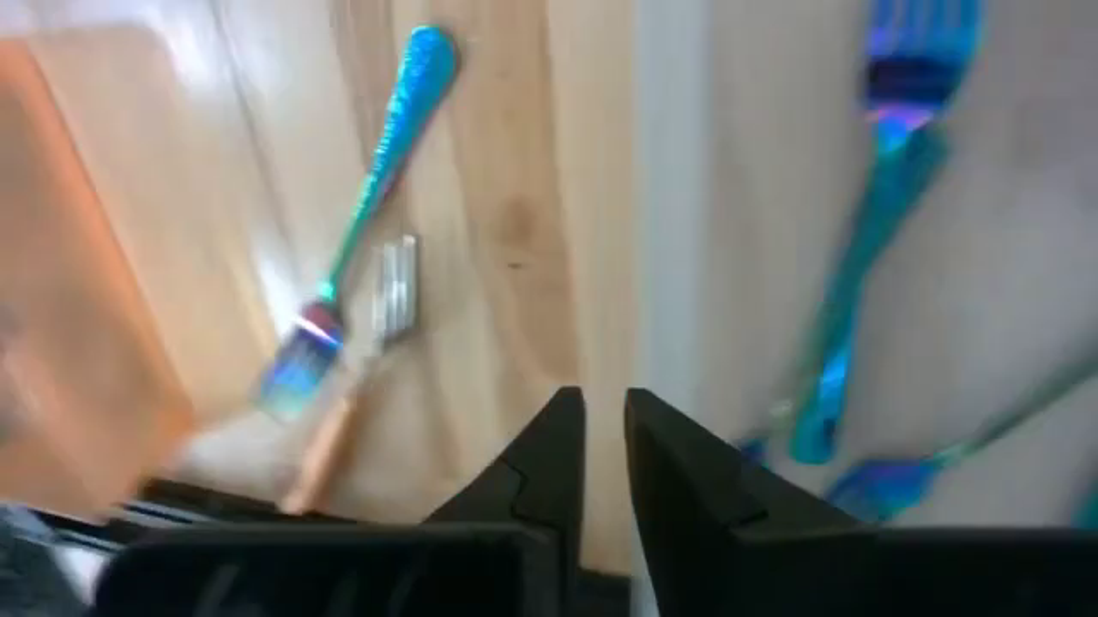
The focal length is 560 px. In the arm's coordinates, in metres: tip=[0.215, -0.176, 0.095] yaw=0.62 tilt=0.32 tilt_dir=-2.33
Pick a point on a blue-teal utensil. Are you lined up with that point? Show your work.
Blue-teal utensil: at (923, 31)
Spot straight below the gripper: (673, 255)
Gap right in the image ≈ 0.064 m
Gap up in the image ≈ 0.072 m
Image right, in the arm's axes = (cos(yaw), sin(yaw)) = (cos(0.62), sin(0.62)) = (0.814, 0.581)
Image up, in the arm's axes = (-sin(yaw), cos(yaw)) = (-0.581, 0.814)
Move = gap right · image right + gap up · image up = 0.064 · (0.814, 0.581) + 0.072 · (-0.581, 0.814) = (0.010, 0.096) m
Target = tip + move = (0.215, -0.176) + (0.010, 0.096) = (0.225, -0.080) m
Length of the move = √(0.010² + 0.096²) = 0.097 m
Lined up (within 0.02 m)? 0.097 ≥ 0.02, so no
